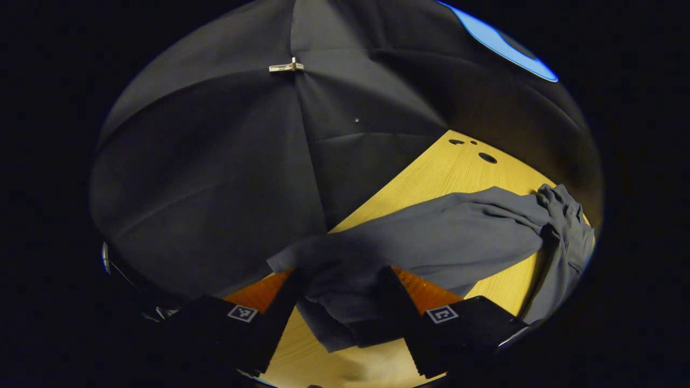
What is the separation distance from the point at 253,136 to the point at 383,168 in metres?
0.427

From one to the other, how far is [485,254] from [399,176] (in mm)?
207

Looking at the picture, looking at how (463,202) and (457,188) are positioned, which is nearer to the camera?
(463,202)

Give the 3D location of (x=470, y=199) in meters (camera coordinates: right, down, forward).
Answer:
(0.193, 0.001, 0.216)

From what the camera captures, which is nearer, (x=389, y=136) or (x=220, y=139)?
(x=220, y=139)

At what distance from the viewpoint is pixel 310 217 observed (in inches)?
24.18

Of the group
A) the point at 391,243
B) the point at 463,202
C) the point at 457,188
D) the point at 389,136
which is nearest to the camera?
the point at 391,243

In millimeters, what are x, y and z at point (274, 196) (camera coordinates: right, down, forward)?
(-214, -6, 490)

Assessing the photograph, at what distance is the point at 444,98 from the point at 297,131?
1.430 feet

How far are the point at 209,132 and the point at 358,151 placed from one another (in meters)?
0.442

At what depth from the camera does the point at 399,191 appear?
0.268 metres

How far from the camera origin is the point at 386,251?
174 mm

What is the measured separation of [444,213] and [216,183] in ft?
1.647

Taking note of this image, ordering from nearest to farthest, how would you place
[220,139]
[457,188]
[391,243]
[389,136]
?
[391,243]
[457,188]
[220,139]
[389,136]

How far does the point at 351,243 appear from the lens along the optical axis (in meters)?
0.180

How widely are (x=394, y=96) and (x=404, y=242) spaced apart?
455 millimetres

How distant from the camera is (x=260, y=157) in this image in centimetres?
41.1

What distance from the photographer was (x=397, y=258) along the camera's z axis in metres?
0.166

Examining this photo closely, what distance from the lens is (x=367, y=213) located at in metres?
0.234

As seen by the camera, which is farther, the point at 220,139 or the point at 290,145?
the point at 290,145

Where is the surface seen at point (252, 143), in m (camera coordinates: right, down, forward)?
(-0.239, -0.161, 0.380)

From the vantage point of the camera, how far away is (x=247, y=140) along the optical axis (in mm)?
368

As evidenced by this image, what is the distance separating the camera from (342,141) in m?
0.508
